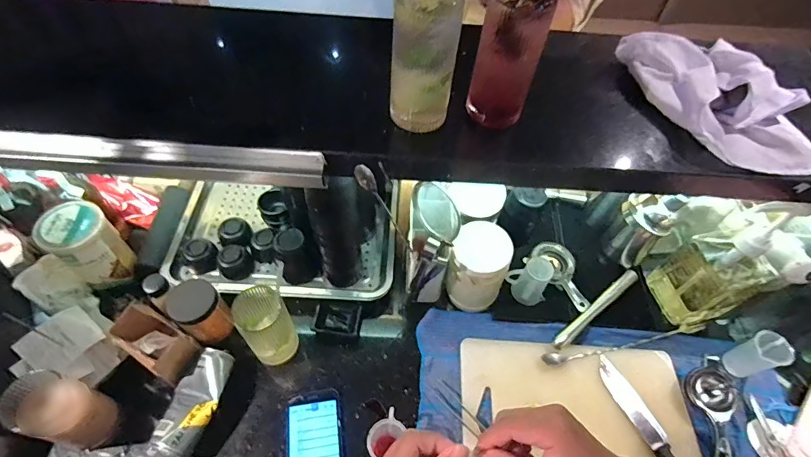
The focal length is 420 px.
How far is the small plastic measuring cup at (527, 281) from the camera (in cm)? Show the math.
Opposite edges: (530, 256), (530, 306)
Actual size ≈ 8.5 cm
Apparent size = 306 - 256 = 50 px
Distance from the camera = focal length · actual size / apparent size = 420 · 8.5 / 50 = 71.4 cm
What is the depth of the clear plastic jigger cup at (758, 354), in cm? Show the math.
Opposite edges: (721, 363), (790, 344)
Actual size ≈ 11.2 cm
Apparent size = √((790 - 721)² + (363 - 344)²) = 72 px
Distance from the camera = focal length · actual size / apparent size = 420 · 11.2 / 72 = 65.3 cm
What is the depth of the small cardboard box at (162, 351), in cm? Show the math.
Opposite edges: (119, 314), (189, 368)
Actual size ≈ 13.0 cm
Apparent size = √((189 - 119)² + (368 - 314)²) = 88 px
Distance from the camera = focal length · actual size / apparent size = 420 · 13.0 / 88 = 62.0 cm
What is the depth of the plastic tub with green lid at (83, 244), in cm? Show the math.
Opposite edges: (45, 211), (133, 277)
Actual size ≈ 17.6 cm
Apparent size = √((133 - 45)² + (277 - 211)²) = 110 px
Distance from the camera = focal length · actual size / apparent size = 420 · 17.6 / 110 = 67.2 cm
